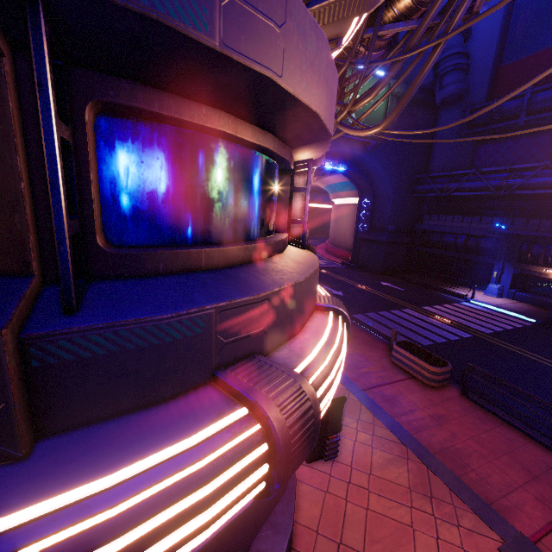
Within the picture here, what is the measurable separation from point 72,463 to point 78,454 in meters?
0.06

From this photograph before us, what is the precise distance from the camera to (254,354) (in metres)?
2.52

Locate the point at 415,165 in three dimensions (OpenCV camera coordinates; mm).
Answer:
(15062, -11984, 29844)

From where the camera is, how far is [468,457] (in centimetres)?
737

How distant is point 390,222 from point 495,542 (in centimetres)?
2852

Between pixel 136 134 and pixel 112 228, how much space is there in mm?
771

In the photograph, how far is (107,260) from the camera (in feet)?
6.75

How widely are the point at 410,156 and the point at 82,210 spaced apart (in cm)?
3379

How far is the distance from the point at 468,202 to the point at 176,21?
32760mm

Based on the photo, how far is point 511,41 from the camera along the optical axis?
26.1m

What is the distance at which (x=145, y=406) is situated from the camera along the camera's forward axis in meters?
1.92

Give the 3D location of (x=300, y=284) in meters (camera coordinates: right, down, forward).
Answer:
(0.27, 0.09, 3.04)

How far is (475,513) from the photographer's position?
5.95 m

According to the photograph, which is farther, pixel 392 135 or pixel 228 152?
pixel 392 135

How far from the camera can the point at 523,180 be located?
823 inches

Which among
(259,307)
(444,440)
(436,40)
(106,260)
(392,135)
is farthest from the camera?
(392,135)

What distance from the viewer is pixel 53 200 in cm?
152

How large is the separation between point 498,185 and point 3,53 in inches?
1161

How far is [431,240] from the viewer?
98.3ft

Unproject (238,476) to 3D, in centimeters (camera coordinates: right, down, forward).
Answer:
(-23, 124, 171)

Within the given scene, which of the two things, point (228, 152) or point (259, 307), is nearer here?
point (259, 307)

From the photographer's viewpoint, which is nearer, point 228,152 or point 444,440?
point 228,152

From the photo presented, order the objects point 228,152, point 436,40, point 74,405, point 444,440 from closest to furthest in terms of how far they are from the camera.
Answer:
1. point 74,405
2. point 228,152
3. point 436,40
4. point 444,440
